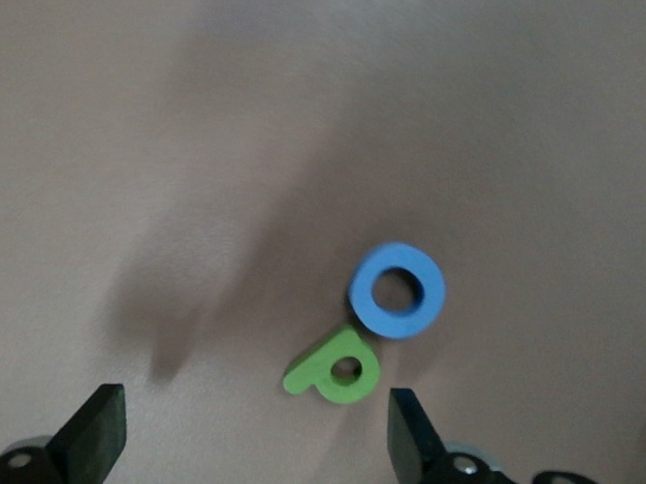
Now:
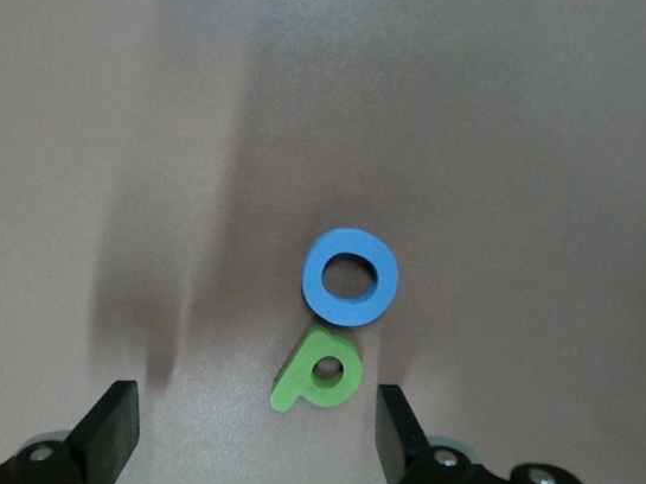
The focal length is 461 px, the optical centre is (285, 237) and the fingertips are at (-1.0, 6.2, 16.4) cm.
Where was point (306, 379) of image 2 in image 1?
[323, 371]
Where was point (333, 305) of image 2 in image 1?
[374, 312]
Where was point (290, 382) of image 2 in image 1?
[308, 370]
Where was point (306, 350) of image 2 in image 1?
[330, 346]
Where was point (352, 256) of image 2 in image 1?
[403, 272]
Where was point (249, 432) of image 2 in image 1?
[256, 408]
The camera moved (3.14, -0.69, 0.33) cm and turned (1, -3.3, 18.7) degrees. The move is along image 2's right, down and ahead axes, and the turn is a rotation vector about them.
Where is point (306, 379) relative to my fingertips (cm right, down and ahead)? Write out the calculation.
Match in image 1: (323, 371)
Lens distortion: small
With the camera's turn undone = (323, 371) rotated by (-1, 3.3, -18.7) degrees = (393, 357)
Disparity in x = 393 - 306 = 87 px
Pixels from centre = 393 - 285 = 108 px
Depth = (focal length * move right - pixels from centre * move ahead) / disparity = (461 * 3.14 - 108 * 0.33) / 87 = (1447.54 - 35.64) / 87 = 1411.9 / 87 = 16.2 cm
Right of the camera = (x - centre x) * depth / focal length = (306 - 285) * 16.2 / 461 = 0.7 cm
Down from the camera = (y - centre y) * depth / focal length = (379 - 237) * 16.2 / 461 = 5.0 cm
Offset = (right, down, depth) - fingertips = (0.7, 5.0, 16.2) - (-1.0, 6.2, 16.4) = (1.7, -1.2, -0.2) cm
Between the fingers? maybe
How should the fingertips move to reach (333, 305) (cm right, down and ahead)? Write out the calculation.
Match in image 1: (374, 312)
Lens distortion: small
With the camera's turn undone = (374, 312) rotated by (-1, 3.3, -18.7) degrees = (423, 284)
Disparity in x = 423 - 333 = 90 px
Pixels from centre = 423 - 285 = 138 px
Depth = (focal length * move right - pixels from centre * move ahead) / disparity = (461 * 3.14 - 138 * 0.33) / 90 = (1447.54 - 45.54) / 90 = 1402 / 90 = 15.6 cm
Right of the camera = (x - centre x) * depth / focal length = (333 - 285) * 15.6 / 461 = 1.6 cm
Down from the camera = (y - centre y) * depth / focal length = (305 - 237) * 15.6 / 461 = 2.3 cm
Offset = (right, down, depth) - fingertips = (1.6, 2.3, 15.6) - (-1.0, 6.2, 16.4) = (2.6, -3.9, -0.8) cm
Between the fingers? no
